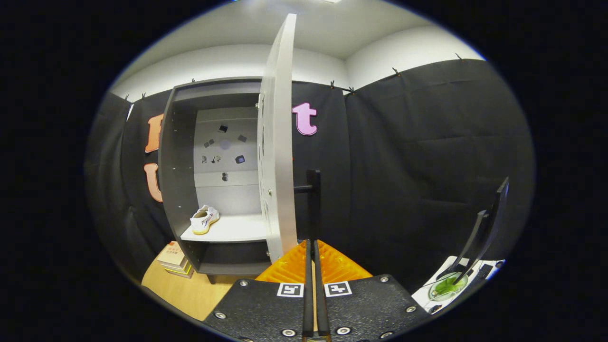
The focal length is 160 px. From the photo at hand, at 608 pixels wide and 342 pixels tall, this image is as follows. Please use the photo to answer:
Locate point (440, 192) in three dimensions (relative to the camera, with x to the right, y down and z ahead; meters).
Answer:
(0.686, 0.092, 0.588)

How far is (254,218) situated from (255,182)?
0.666 ft

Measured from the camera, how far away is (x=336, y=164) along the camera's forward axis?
115.8 cm

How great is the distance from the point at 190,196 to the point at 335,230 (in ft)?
3.404

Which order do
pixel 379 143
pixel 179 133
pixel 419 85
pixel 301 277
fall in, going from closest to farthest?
pixel 301 277 < pixel 179 133 < pixel 419 85 < pixel 379 143

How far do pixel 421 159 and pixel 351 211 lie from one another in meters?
0.745

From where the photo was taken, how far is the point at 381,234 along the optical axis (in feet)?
3.095

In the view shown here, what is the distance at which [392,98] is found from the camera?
2.663 feet

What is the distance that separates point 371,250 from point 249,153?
113.8 centimetres

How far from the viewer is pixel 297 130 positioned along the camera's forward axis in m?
1.057

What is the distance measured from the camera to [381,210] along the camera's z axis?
968 millimetres

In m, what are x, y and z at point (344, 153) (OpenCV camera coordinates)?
(0.283, -0.215, 1.179)

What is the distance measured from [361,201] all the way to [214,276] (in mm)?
1129

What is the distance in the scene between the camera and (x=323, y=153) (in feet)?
3.694

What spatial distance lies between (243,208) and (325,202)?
2.015 ft

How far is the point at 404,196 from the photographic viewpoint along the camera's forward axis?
810mm

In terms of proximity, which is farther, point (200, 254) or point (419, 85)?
point (419, 85)

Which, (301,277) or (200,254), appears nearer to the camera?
(301,277)

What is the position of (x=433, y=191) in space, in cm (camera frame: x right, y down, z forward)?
(67.0, 8.5, 62.5)

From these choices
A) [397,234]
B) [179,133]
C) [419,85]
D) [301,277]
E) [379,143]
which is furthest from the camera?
[379,143]

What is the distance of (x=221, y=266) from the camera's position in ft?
1.480

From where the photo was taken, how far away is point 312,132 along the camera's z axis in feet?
3.584
